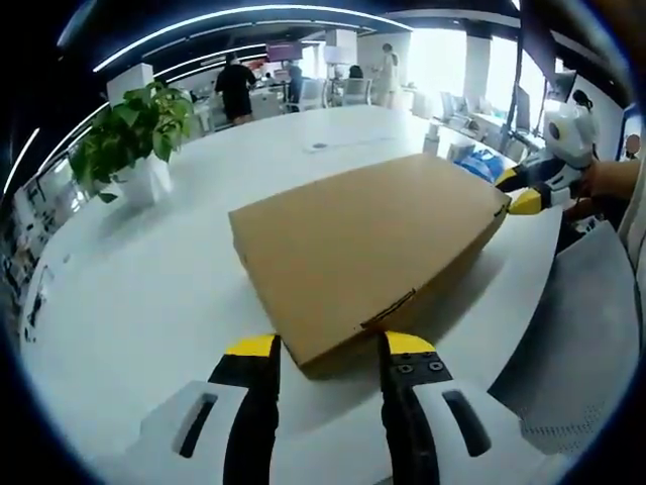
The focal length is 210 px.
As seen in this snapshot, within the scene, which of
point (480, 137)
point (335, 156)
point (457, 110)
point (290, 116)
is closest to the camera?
point (335, 156)

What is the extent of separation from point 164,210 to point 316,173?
1.165 feet

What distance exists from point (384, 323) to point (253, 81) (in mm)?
2988

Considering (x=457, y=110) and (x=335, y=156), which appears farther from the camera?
(x=457, y=110)

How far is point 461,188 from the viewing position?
7.85 inches

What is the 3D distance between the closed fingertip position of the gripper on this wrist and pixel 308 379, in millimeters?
82

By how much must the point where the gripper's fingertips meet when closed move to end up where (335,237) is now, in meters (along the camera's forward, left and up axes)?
(0.023, -0.006, 0.052)

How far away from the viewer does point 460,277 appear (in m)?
0.233

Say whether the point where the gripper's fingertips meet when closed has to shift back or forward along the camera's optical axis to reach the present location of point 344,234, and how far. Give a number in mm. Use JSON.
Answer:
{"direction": "forward", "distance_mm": 25}

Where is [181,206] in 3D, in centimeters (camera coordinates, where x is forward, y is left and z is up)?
(36.9, 31.9, 7.3)

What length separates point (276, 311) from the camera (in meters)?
0.109

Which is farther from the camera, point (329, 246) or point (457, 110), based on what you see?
point (457, 110)

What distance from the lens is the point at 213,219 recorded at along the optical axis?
32.9 centimetres

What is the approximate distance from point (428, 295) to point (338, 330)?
74 millimetres

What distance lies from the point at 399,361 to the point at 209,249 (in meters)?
0.292

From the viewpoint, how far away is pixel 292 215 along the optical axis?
0.168 meters

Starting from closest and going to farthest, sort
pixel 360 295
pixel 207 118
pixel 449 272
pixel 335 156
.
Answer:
1. pixel 360 295
2. pixel 449 272
3. pixel 335 156
4. pixel 207 118

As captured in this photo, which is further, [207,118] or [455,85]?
[455,85]

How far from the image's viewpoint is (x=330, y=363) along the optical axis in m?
0.109

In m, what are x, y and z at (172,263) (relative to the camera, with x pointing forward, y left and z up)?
(0.259, 0.243, -0.034)

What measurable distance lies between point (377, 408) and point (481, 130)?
9.410 feet

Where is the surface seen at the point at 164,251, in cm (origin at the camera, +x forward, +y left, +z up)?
(27.7, 28.0, -1.7)

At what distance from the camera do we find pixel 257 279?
0.126 metres

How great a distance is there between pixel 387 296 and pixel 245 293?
0.175 metres

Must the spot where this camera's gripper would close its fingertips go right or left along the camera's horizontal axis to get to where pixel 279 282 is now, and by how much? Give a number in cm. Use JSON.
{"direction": "left", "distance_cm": 2.8}

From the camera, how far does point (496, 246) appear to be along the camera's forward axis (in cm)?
26.8

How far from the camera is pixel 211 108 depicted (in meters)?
2.161
